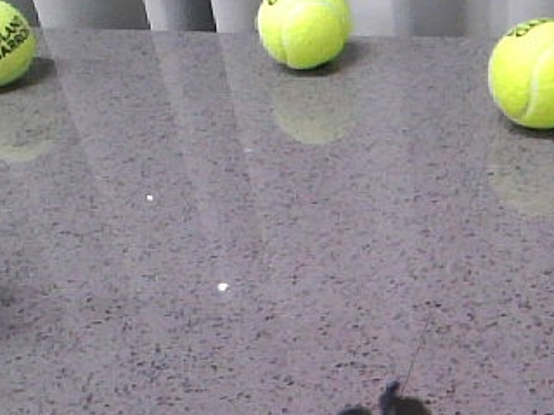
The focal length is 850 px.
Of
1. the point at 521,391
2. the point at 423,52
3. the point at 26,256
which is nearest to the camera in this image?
the point at 521,391

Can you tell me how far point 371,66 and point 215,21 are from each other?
0.188 meters

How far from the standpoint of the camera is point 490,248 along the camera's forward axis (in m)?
0.421

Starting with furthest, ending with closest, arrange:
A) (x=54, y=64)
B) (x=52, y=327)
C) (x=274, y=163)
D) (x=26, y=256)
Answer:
(x=54, y=64) → (x=274, y=163) → (x=26, y=256) → (x=52, y=327)

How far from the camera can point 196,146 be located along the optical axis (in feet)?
1.854

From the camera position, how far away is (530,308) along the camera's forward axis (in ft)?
1.242

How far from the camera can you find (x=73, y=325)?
0.421m

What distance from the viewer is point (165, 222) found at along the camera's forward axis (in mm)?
491

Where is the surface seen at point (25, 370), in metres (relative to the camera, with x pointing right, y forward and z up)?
(-0.113, 0.399, -0.074)

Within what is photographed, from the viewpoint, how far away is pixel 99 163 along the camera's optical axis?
56.3cm

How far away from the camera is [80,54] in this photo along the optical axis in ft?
2.404

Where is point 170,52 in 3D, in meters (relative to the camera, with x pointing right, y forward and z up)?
(-0.085, 0.710, 0.125)

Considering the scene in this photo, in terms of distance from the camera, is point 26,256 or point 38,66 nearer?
point 26,256

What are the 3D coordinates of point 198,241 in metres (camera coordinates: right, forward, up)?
(-0.042, 0.468, -0.018)

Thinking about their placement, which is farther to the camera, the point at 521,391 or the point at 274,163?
the point at 274,163

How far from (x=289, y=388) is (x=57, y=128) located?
0.328 meters

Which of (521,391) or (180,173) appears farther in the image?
(180,173)

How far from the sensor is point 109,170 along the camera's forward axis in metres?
0.554

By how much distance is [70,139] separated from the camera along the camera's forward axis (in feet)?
1.965

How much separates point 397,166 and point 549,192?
0.093 meters

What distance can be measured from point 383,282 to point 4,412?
0.178 meters

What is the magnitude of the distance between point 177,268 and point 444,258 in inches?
5.43

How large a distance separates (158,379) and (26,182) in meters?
0.224
